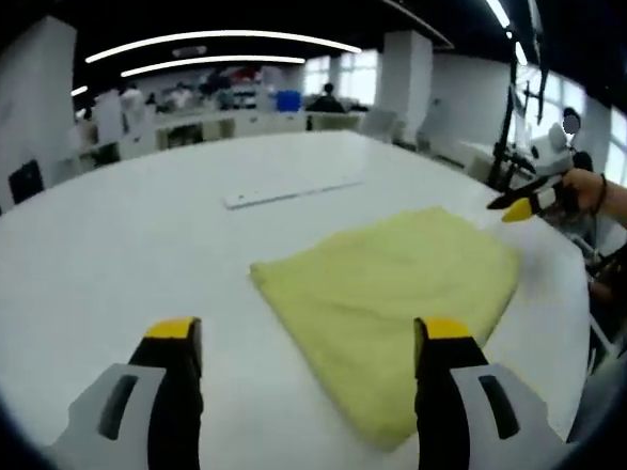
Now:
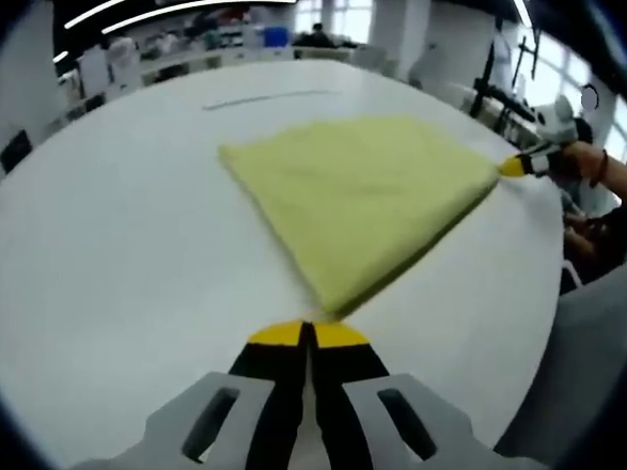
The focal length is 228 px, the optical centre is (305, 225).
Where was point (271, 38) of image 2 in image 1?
[284, 104]
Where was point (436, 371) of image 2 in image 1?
out of view
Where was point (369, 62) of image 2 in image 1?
[379, 128]
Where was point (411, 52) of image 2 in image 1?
[418, 111]
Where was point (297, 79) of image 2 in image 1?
[322, 164]
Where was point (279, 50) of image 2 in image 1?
[291, 115]
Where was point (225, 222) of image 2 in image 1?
[283, 413]
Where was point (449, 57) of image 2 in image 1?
[453, 112]
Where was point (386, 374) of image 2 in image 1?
on the gripper
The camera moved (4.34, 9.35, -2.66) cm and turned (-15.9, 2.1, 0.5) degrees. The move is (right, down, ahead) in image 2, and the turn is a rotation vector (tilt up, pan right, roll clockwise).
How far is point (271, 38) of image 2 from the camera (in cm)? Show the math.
In image 1: (284, 104)
Lens distortion: too large to triangulate
Estimated depth ≈ 186.1 cm
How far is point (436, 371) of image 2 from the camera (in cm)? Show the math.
In image 1: out of view, so can't triangulate
Estimated depth ≈ 9.9 cm
